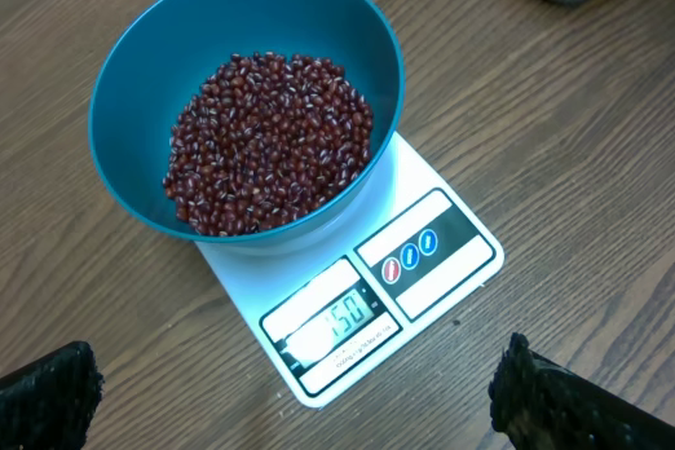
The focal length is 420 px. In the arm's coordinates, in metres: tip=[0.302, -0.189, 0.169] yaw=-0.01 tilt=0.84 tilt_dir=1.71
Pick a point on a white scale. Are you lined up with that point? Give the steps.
White scale: pixel (338, 294)
Spot straight below the gripper: (346, 377)
Error right in the picture: about -0.004 m
Error up in the picture: about 0.048 m
Picture right, in the arm's axes = (cos(yaw), sin(yaw)) = (cos(-0.01), sin(-0.01)) = (1.000, -0.010)
Picture up, in the arm's axes = (-sin(yaw), cos(yaw)) = (0.010, 1.000)
Move = error right * picture right + error up * picture up = -0.004 * (1.000, -0.010) + 0.048 * (0.010, 1.000) = (-0.004, 0.048) m
Goal = tip + move = (0.302, -0.189) + (-0.004, 0.048) = (0.298, -0.141) m
Length of the move = sqrt((-0.004)^2 + 0.048^2) = 0.048 m
Lined up (within 0.02 m)? 0.048 >= 0.02, so no
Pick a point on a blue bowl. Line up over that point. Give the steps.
Blue bowl: pixel (215, 21)
Spot straight below the gripper: (346, 377)
Error right in the picture: about -0.072 m
Error up in the picture: about 0.207 m
Picture right, in the arm's axes = (cos(yaw), sin(yaw)) = (cos(-0.01), sin(-0.01)) = (1.000, -0.010)
Picture up, in the arm's axes = (-sin(yaw), cos(yaw)) = (0.010, 1.000)
Move = error right * picture right + error up * picture up = -0.072 * (1.000, -0.010) + 0.207 * (0.010, 1.000) = (-0.070, 0.208) m
Goal = tip + move = (0.302, -0.189) + (-0.070, 0.208) = (0.232, 0.019) m
Length of the move = sqrt((-0.070)^2 + 0.208^2) = 0.219 m
Lined up already (within 0.02 m)? 0.219 >= 0.02, so no
